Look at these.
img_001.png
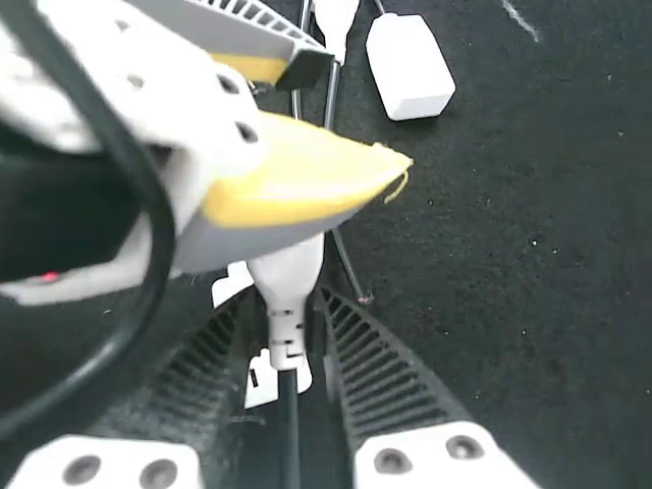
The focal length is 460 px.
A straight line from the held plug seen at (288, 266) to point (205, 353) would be 2.9 centimeters long.
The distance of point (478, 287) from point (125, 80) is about 18.7 centimeters.
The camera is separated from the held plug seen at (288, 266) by 11.6 centimeters.
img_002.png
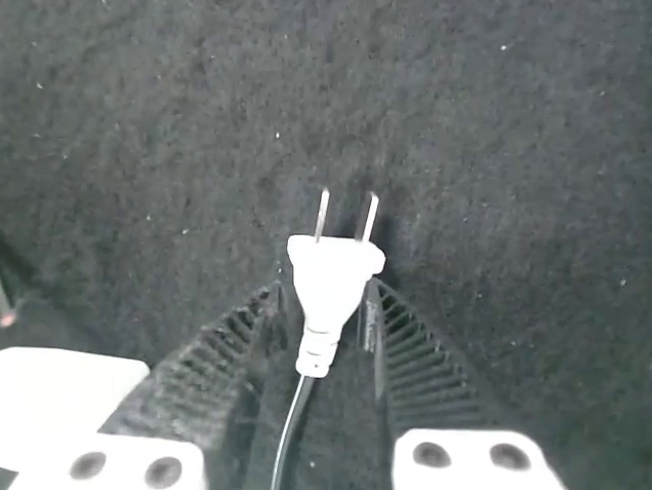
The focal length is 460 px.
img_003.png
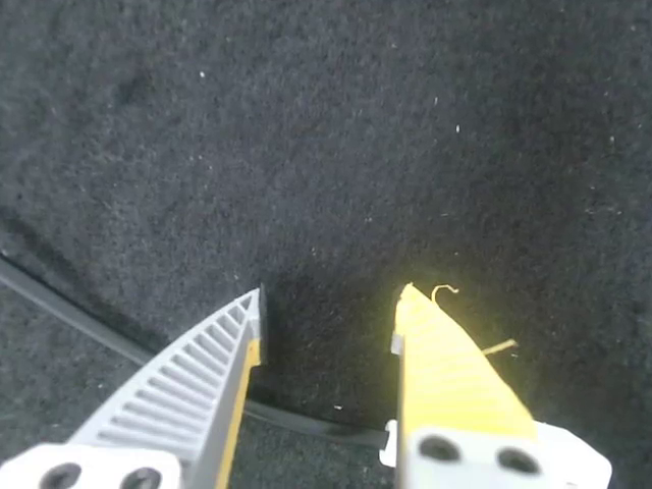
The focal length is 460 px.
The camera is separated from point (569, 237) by 13.3 centimeters.
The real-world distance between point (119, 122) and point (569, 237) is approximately 12.8 centimeters.
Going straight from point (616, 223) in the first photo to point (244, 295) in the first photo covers 20.6 centimeters.
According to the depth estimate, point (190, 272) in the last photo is 12.5 centimeters from the camera.
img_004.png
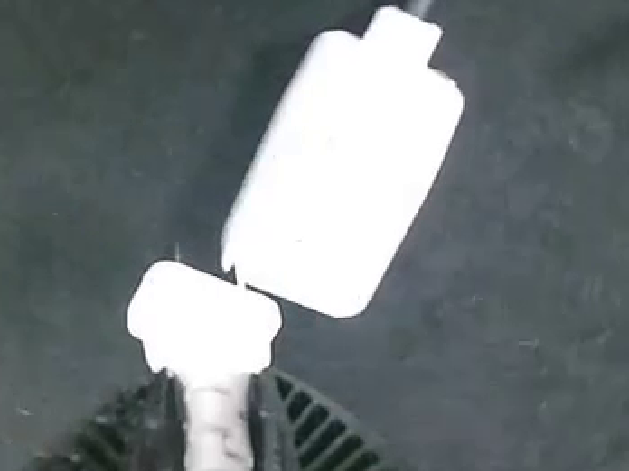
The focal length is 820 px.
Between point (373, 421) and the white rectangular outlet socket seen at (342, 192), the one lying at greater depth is point (373, 421).
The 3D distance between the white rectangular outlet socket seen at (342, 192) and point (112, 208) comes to 5.3 centimeters.
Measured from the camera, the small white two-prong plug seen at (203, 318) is 13.8 centimeters away.
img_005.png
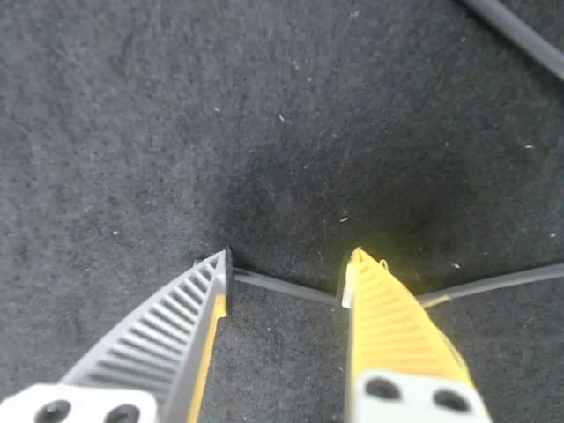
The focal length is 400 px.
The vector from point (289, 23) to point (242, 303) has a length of 8.7 centimeters.
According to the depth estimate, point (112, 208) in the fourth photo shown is 17.4 centimeters from the camera.
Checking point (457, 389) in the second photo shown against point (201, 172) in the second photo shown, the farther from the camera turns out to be point (201, 172) in the second photo shown.
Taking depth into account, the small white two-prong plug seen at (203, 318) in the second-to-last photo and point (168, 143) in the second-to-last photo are 4.6 centimeters apart.
